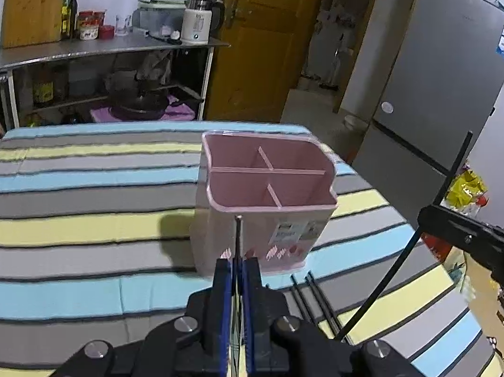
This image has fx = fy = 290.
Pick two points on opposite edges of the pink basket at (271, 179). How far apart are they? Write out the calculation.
Physical size ≈ 16.4 cm
Edges: (261, 270), (266, 134)
Size in pixels = √((266 - 261)² + (270 - 134)²) = 136 px
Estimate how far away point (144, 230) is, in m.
0.362
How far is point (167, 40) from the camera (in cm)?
125.8
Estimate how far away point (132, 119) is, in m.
1.368
